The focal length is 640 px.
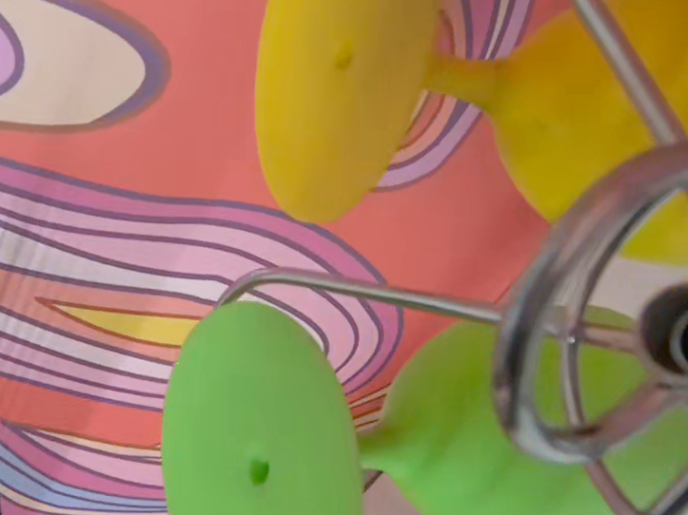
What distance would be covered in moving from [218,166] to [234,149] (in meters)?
0.014

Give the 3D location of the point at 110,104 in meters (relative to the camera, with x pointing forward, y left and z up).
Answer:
(0.328, 0.125, 0.076)

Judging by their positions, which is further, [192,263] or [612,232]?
[192,263]

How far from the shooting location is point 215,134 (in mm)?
363

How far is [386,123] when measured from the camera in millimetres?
149

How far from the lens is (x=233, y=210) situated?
0.400 meters

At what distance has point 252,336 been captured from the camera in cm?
15.2

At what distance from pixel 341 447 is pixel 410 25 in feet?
0.275

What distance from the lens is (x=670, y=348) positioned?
0.084 m

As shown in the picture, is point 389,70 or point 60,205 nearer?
point 389,70

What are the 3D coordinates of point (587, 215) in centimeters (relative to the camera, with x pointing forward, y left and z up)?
(6.4, -2.1, 0.3)

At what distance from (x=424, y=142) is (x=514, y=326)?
1.215ft

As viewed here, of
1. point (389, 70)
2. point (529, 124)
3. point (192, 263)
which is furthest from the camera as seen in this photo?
point (192, 263)

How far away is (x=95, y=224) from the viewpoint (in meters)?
0.366

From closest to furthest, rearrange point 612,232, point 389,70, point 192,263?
point 612,232
point 389,70
point 192,263

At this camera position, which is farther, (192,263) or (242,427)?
(192,263)

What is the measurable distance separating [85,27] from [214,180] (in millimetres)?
111

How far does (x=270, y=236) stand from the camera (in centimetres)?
42.2

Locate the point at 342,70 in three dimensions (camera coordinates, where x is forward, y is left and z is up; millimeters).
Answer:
(156, 2, 41)

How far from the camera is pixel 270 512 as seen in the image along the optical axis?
0.475ft

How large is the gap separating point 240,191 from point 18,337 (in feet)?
0.562

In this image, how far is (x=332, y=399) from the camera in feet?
0.431

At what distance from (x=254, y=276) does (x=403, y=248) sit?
181 millimetres
